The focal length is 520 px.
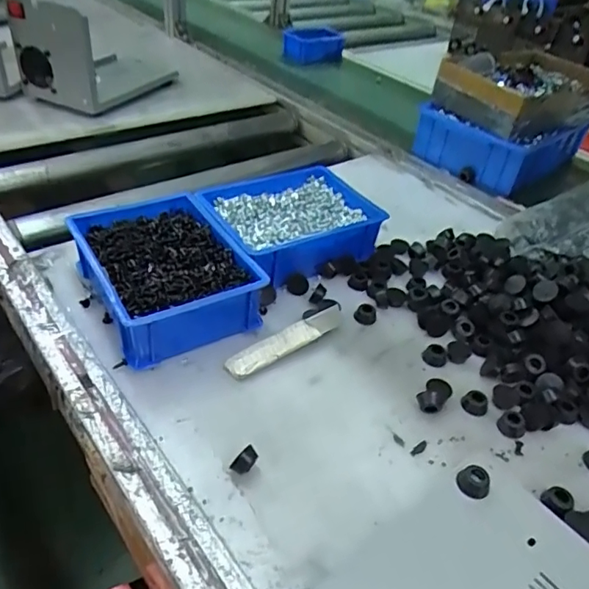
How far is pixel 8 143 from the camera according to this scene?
842mm

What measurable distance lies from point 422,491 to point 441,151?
2.108 ft

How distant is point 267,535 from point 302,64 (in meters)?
1.239

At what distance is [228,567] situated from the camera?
1.186ft

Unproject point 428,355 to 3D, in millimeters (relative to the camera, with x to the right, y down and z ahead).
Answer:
(137, 62, 537)

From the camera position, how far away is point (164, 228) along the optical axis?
57.8 cm

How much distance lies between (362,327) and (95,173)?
1.746ft

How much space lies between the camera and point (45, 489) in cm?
134.7

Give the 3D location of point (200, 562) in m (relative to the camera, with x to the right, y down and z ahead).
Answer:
(-0.065, 0.185, 0.361)

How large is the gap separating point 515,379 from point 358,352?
0.503 feet

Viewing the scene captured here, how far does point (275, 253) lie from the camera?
56.0 cm

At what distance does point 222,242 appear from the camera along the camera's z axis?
22.06 inches

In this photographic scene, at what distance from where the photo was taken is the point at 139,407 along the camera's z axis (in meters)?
0.458

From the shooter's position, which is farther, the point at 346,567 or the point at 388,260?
the point at 388,260

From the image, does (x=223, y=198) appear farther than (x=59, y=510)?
No

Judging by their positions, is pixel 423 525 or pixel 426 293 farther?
pixel 426 293

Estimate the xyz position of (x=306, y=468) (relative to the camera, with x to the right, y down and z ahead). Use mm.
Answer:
(10, 141, 425)

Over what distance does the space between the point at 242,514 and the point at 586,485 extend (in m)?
0.286

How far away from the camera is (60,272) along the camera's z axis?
591 millimetres

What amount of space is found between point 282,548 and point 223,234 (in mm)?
326

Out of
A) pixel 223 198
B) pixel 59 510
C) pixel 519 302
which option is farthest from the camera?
pixel 59 510

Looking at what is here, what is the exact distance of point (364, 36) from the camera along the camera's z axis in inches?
66.17

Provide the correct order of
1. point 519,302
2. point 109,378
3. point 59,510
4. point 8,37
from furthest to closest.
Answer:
point 59,510, point 8,37, point 519,302, point 109,378
